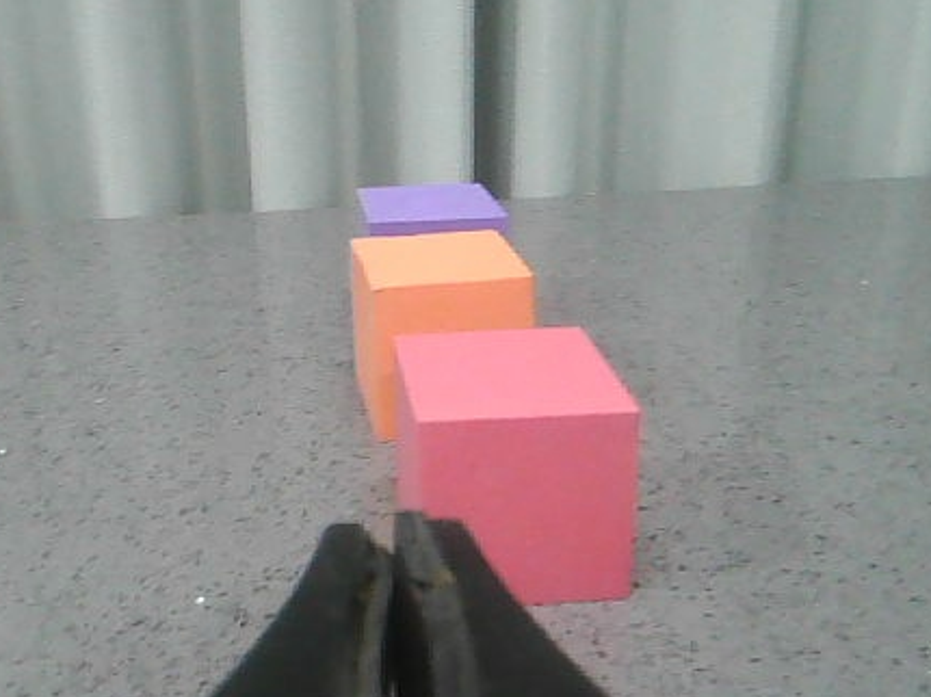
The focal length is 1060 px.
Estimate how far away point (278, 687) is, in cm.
8.3
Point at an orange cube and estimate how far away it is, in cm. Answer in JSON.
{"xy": [434, 280], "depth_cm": 37.6}
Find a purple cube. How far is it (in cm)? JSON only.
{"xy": [457, 204], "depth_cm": 47.9}
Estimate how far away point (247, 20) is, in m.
0.656
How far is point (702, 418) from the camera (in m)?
0.410
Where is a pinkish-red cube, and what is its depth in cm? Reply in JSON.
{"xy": [514, 418], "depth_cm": 27.7}
